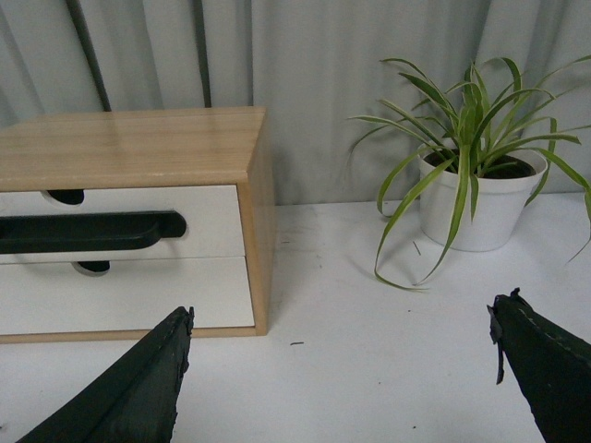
Check whether the camera can see a handle. Answer yes or no. -> Yes
How far does the surface at (199, 223) lie from the point of view of this shot? Measure in inches. Roughly is fine. -> 14 inches
